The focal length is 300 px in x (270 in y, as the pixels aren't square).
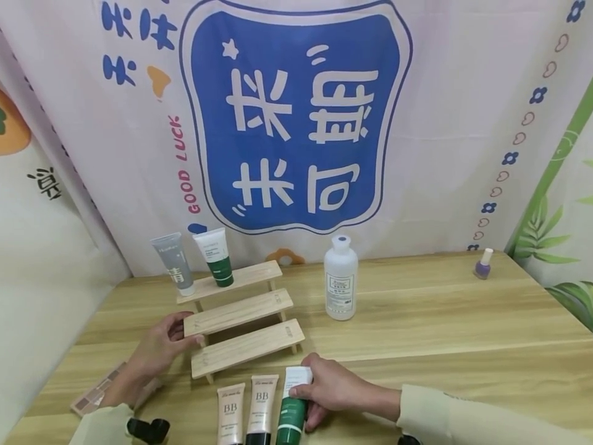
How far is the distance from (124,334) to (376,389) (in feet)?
1.644

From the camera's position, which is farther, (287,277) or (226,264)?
(287,277)

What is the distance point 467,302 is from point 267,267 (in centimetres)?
43.4

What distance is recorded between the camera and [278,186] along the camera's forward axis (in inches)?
25.26

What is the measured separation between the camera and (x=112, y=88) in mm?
525

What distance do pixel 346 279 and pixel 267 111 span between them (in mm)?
365

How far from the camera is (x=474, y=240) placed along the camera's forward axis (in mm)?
763

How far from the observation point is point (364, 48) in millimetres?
468

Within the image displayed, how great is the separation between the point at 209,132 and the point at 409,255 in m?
0.591

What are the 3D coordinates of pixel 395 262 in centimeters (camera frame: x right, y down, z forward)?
(25.4, 11.4, 76.4)

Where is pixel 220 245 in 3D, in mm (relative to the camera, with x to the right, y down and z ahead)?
(-132, 45, 518)

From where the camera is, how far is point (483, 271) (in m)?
0.677

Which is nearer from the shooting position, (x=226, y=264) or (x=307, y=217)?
(x=226, y=264)

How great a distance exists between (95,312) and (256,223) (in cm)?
43.4

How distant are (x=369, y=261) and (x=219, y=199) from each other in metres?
0.419

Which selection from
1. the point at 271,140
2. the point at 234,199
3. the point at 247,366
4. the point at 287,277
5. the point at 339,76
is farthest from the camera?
the point at 287,277

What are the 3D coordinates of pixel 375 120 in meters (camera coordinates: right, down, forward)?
(0.153, -0.219, 0.573)

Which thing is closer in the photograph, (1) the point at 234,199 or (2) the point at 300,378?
(2) the point at 300,378

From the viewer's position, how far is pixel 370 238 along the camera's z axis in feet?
2.448

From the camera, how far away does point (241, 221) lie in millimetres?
677

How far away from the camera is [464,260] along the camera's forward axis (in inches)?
29.20

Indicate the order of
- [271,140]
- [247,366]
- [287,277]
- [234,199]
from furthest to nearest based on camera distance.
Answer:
[287,277] → [234,199] → [271,140] → [247,366]

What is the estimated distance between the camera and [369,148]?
0.610 m
